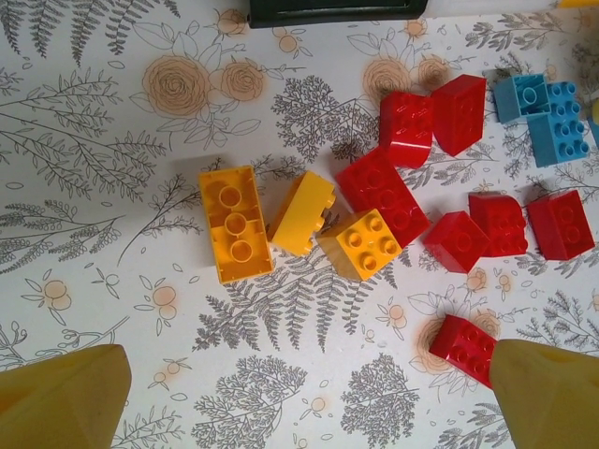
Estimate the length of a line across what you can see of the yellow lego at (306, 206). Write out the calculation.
Real size ~ 4.7 cm
Edge pixels: (285, 249), (321, 178)
Size in the image = sqrt((321 - 285)**2 + (249 - 178)**2) = 80 px
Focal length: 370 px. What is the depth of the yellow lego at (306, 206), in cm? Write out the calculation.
Depth = focal length * real size / size in the image = 370 * 4.7 / 80 = 21.7 cm
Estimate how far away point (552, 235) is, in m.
0.277
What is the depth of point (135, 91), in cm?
21.9
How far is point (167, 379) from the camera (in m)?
0.215
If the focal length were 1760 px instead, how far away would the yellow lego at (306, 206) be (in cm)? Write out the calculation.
Depth = focal length * real size / size in the image = 1760 * 4.7 / 80 = 103.4 cm
